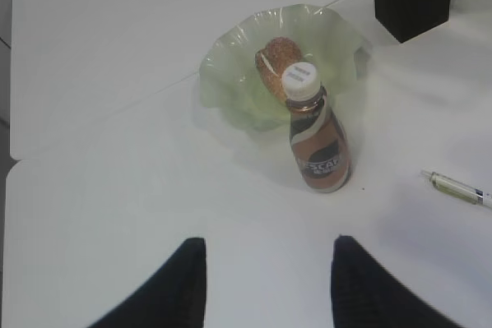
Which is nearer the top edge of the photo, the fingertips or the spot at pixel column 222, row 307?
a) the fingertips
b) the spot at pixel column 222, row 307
a
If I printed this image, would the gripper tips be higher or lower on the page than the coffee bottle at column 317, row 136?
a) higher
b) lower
b
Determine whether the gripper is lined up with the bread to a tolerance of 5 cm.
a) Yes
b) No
a
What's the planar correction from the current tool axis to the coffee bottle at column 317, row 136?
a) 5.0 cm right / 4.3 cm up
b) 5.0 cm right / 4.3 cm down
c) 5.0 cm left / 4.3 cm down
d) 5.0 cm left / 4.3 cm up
b
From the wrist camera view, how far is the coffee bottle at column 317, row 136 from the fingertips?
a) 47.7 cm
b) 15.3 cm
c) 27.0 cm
c
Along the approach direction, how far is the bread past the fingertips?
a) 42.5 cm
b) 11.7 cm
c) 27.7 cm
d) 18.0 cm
a
